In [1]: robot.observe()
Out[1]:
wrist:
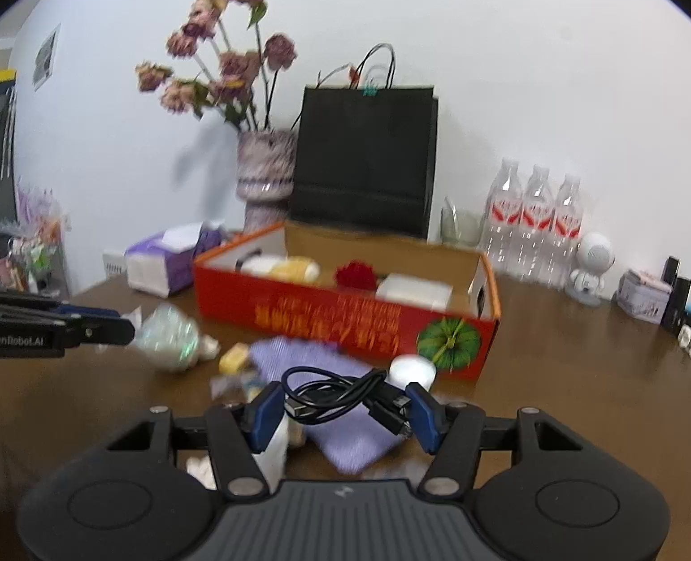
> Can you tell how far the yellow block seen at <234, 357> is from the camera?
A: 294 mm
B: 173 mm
A
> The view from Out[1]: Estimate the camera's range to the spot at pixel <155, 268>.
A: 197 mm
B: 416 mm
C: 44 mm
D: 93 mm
B
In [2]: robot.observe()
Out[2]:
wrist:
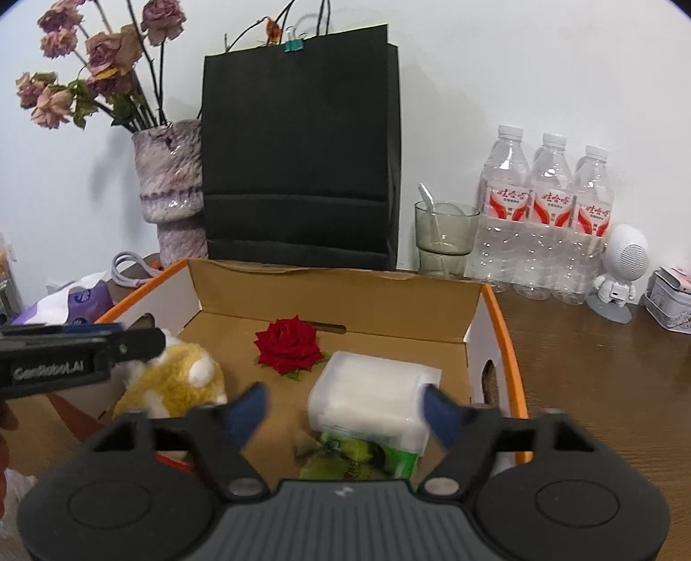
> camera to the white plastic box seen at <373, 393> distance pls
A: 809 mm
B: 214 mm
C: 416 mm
B
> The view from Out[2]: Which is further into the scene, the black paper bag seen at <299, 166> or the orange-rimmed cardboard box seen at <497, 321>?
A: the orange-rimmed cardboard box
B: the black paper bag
B
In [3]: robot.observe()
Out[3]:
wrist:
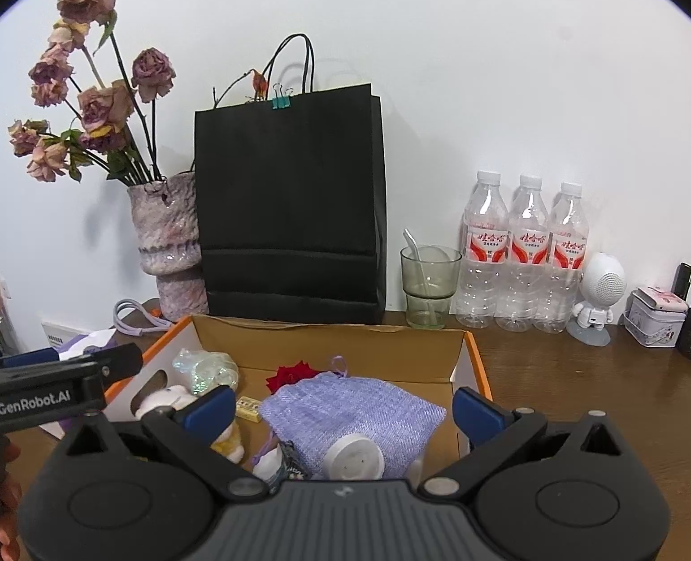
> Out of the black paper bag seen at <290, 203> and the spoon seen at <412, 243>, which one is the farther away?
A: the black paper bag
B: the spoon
B
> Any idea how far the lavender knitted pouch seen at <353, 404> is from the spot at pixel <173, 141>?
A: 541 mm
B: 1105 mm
A
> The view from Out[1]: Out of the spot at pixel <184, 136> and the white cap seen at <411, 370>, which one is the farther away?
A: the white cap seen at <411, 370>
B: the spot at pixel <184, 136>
B
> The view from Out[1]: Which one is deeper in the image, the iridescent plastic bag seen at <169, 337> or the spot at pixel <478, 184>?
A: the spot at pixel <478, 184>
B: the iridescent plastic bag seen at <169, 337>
A
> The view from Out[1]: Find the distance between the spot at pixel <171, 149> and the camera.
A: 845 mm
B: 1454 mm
A
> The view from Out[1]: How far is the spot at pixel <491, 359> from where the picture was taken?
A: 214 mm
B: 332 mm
B
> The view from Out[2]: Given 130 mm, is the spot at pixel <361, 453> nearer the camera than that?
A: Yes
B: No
B
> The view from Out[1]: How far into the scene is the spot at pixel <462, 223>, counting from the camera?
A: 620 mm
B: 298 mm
A
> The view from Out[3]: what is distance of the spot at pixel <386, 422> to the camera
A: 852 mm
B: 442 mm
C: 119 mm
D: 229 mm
D
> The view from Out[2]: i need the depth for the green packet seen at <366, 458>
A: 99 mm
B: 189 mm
B
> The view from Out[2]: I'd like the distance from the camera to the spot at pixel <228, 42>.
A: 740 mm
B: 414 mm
B
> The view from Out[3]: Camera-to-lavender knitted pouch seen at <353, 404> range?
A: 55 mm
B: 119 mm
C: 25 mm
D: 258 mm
D
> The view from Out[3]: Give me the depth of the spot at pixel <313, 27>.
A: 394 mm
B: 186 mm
A
